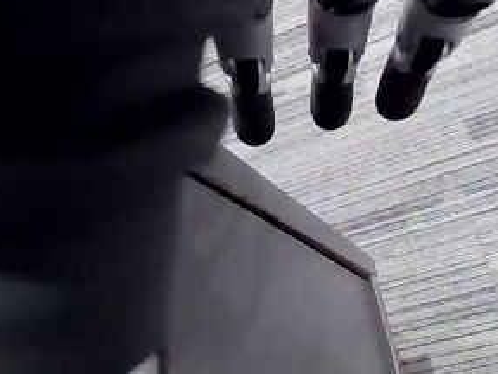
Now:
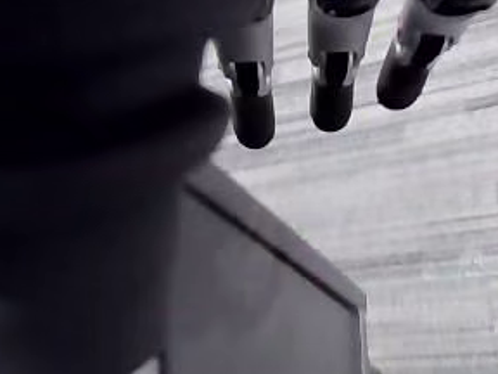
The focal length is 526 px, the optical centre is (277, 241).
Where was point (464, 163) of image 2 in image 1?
[429, 106]
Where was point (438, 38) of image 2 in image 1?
on the gripper
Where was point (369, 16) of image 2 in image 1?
on the gripper
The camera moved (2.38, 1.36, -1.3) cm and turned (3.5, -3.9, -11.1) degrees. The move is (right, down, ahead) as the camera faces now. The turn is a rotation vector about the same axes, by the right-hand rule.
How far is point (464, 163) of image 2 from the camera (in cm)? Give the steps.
Same point in image 1: (429, 106)
Lens distortion: small
With the camera's turn undone = (429, 106) rotated by (-3.5, 3.9, 11.1) degrees = (487, 172)
Shift in x = 487 - 464 = 23 px
Pixels from centre = 487 - 277 = 210 px
Depth = (focal length * move right - pixels from centre * move ahead) / shift = (526 * 2.38 - 210 * (-1.3)) / 23 = (1251.88 - (-273)) / 23 = 1524.88 / 23 = 66.3 cm
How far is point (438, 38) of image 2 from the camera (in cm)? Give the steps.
Same point in image 1: it moves with the camera, so can't triangulate
Depth ~ 15.4 cm
